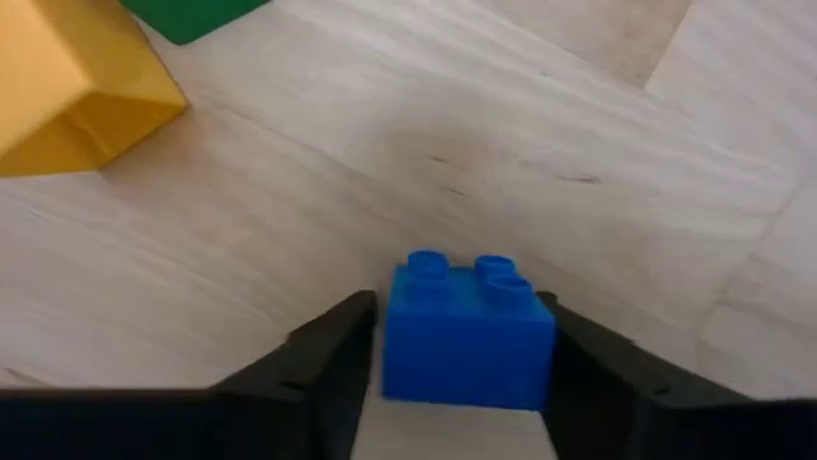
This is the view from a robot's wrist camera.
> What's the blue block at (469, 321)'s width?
My estimate is 3.0 cm.
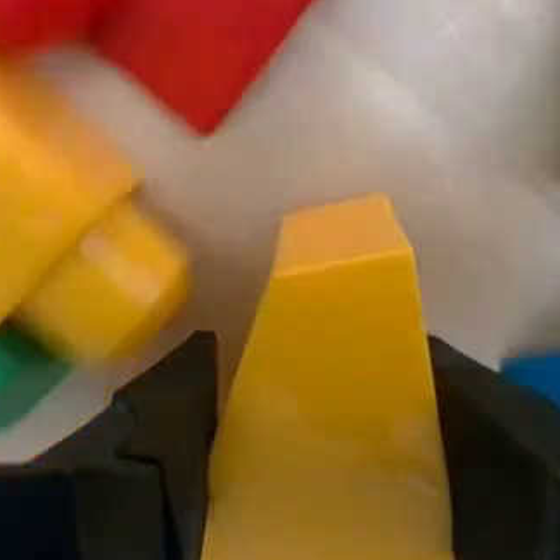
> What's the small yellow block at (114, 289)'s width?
My estimate is 2.8 cm.
